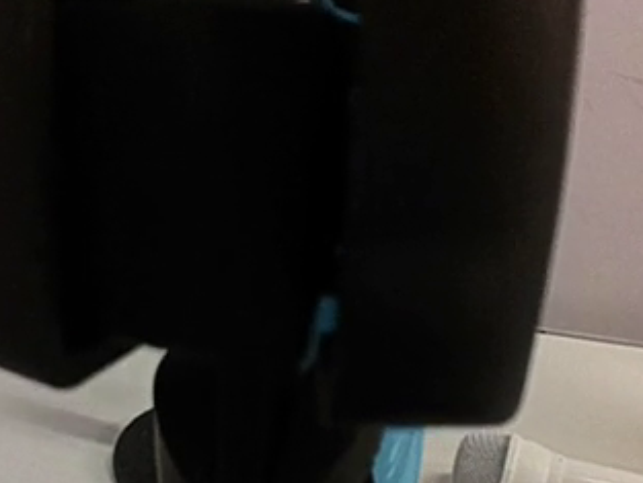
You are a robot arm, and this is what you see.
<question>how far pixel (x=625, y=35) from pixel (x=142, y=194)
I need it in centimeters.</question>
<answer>59 cm</answer>
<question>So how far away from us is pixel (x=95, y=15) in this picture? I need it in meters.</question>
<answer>0.04 m</answer>
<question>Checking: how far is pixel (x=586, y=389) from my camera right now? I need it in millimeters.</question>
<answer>513 mm</answer>
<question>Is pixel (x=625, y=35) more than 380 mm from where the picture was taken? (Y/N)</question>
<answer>Y</answer>
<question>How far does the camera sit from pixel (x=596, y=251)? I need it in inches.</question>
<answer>24 in</answer>
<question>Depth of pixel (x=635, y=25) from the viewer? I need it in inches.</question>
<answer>21 in</answer>
